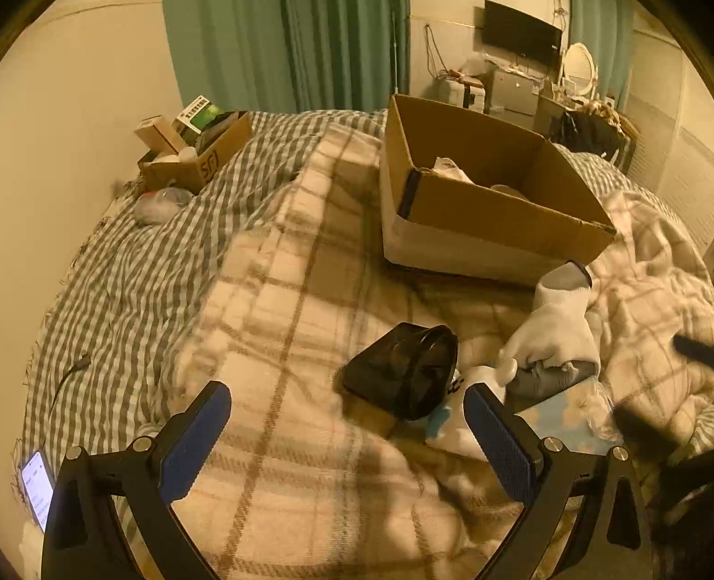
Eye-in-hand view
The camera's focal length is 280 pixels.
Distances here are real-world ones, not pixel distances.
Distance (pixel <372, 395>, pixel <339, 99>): 242.8 cm.
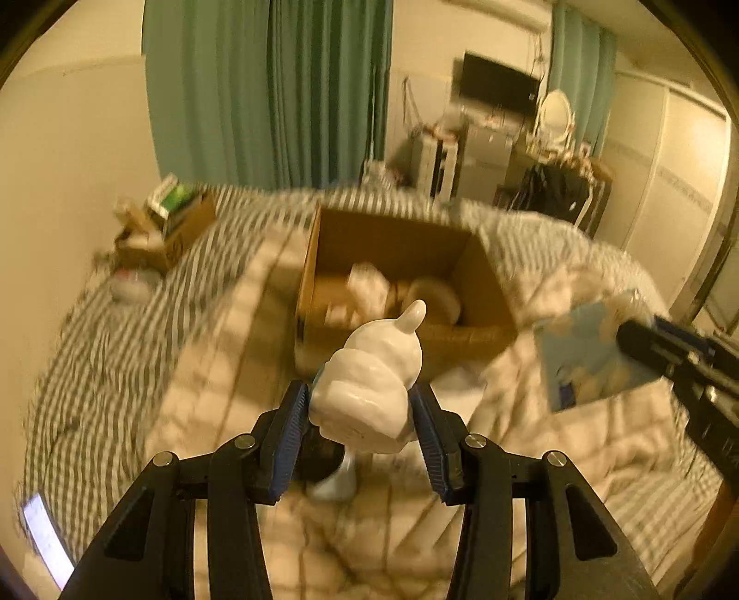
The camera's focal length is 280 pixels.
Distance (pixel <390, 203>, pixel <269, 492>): 58.2 cm.
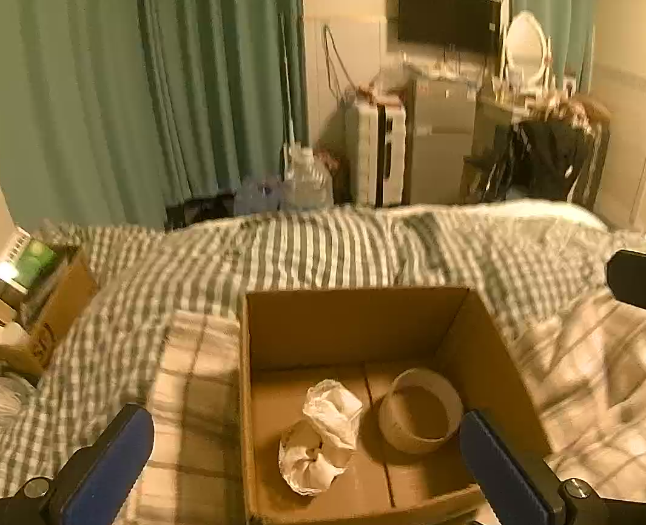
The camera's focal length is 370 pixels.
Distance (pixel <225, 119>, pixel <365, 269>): 196.9 cm.
